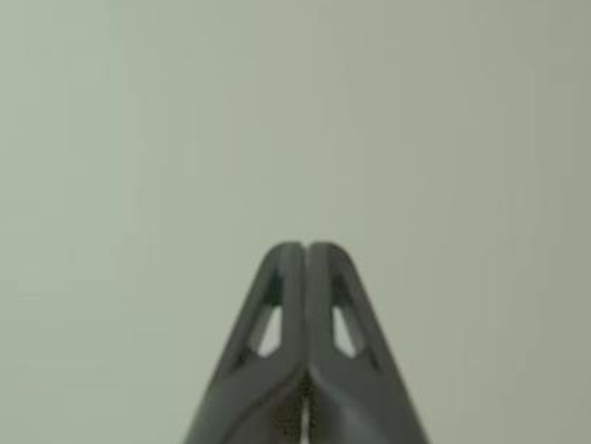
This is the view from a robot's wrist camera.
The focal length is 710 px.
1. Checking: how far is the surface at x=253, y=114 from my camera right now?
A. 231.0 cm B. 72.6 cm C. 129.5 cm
B.
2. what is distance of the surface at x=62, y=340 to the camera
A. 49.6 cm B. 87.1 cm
B.
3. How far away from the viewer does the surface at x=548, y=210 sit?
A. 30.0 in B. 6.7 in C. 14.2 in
A.
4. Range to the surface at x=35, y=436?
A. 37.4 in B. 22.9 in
A.
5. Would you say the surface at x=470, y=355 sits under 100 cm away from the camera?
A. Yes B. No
A.
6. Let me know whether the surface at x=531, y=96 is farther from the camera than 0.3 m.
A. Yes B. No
A.
